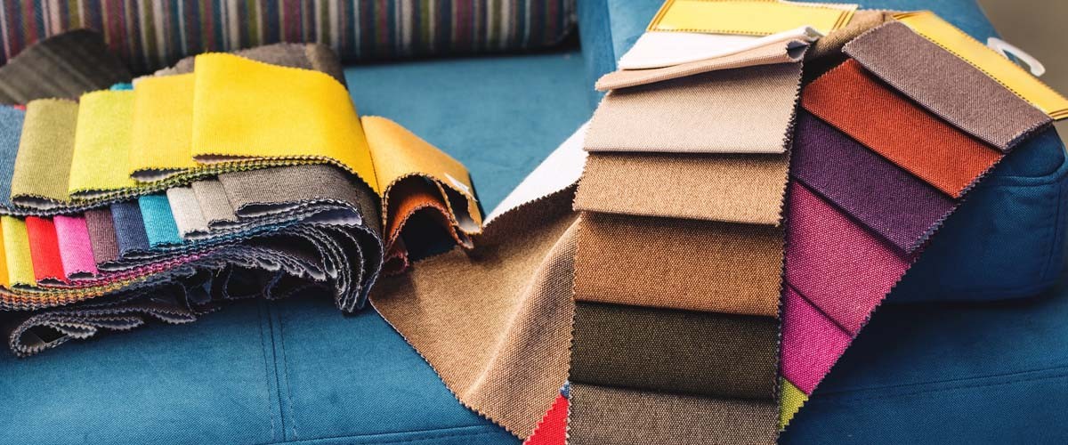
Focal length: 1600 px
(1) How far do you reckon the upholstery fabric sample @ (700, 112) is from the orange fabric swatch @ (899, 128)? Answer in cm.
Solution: 18.2
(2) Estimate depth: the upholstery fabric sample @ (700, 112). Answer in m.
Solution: 1.482
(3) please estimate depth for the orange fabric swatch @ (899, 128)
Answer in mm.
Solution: 1472
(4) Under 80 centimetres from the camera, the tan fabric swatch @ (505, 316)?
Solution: Nope
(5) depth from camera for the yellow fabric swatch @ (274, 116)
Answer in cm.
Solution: 160.5
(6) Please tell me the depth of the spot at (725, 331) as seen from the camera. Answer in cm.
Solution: 145.5
